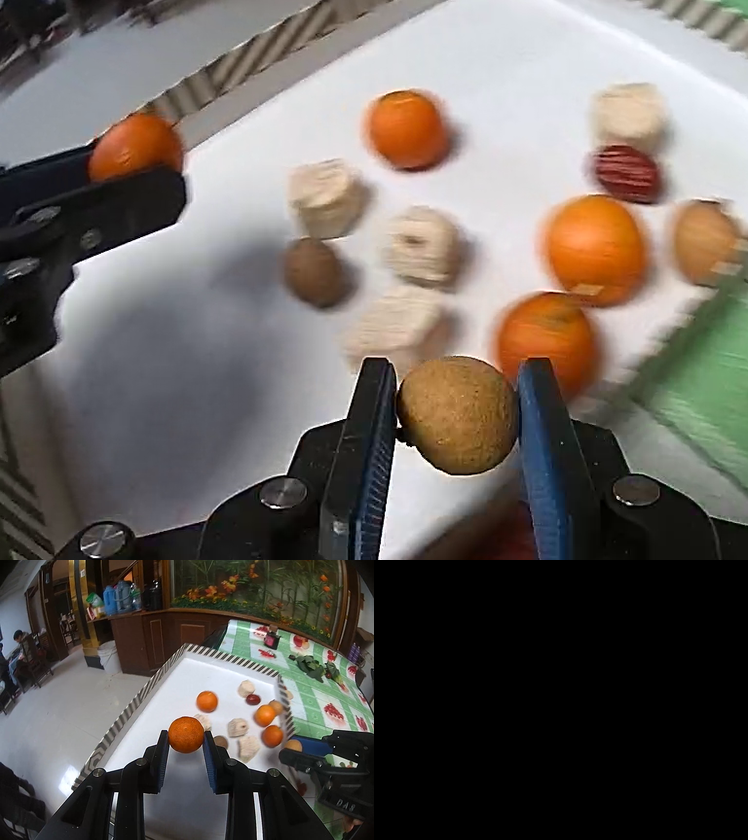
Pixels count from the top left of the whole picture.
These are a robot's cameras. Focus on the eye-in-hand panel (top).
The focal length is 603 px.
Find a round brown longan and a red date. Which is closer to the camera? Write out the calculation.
Round brown longan: at (458, 414), depth ≈ 10.9 cm
Red date: at (628, 173), depth ≈ 20.4 cm
Comparison: 10.9 < 20.4
Answer: round brown longan
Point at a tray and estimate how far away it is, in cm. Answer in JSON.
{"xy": [519, 20], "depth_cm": 29.7}
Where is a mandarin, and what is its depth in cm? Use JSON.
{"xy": [137, 142], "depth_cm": 16.5}
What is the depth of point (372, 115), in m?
0.23
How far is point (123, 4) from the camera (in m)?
2.69
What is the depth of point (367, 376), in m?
0.11
